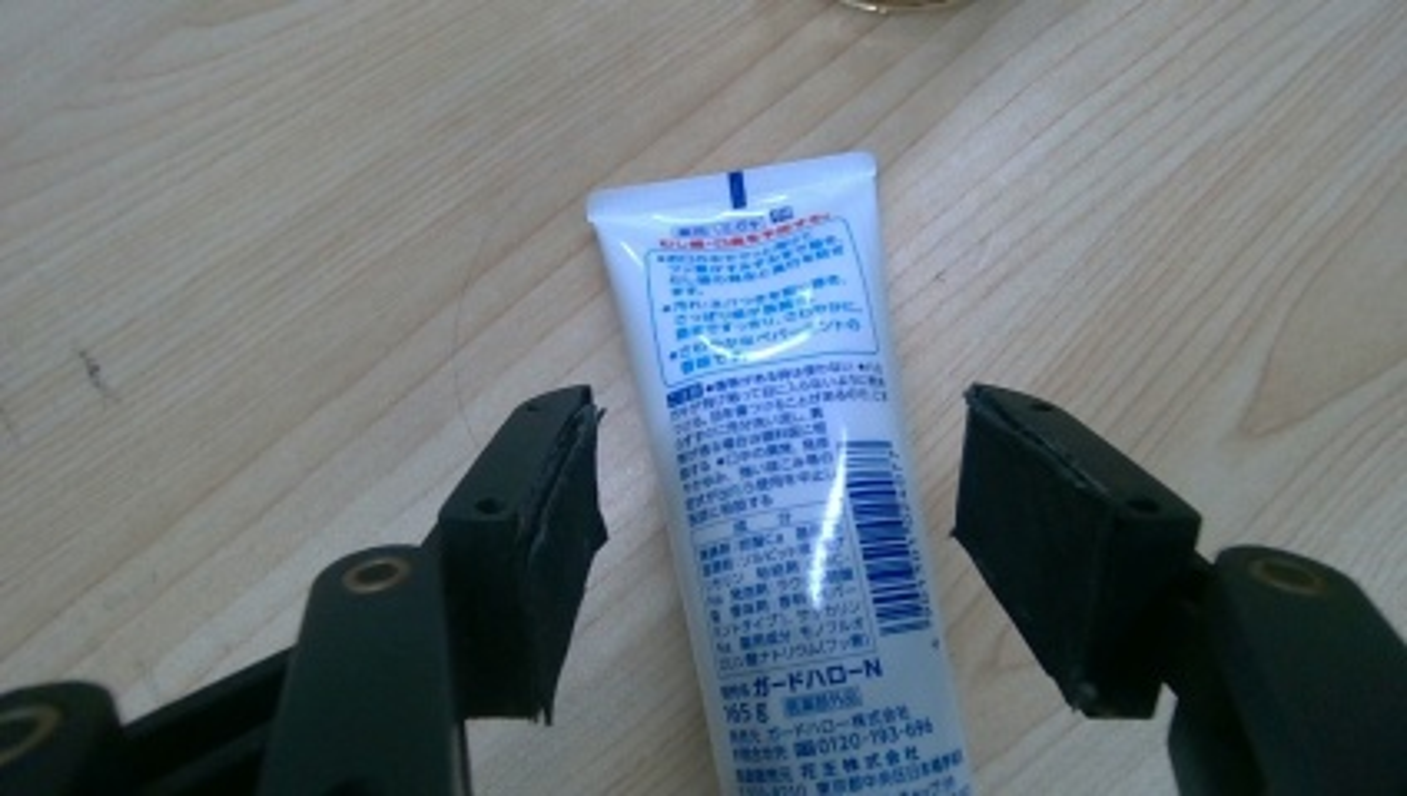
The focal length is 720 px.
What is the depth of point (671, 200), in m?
0.151
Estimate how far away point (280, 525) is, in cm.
15.3
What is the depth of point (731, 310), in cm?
13.6
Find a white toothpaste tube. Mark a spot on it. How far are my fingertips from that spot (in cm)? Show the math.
Where the fingertips would meet: pixel (765, 446), depth ~ 11.4 cm
White toothpaste tube: pixel (744, 257), depth ~ 14.5 cm
Ahead = object depth - fingertip depth = 14.5 - 11.4 = 3.1 cm
Right of the fingertips ~ -0.1 cm
Down from the fingertips ~ -3.6 cm
Distance = sqrt(ahead**2 + right**2 + down**2) = sqrt(3.1**2 + (-0.1)**2 + (-3.6)**2) = 4.8 cm
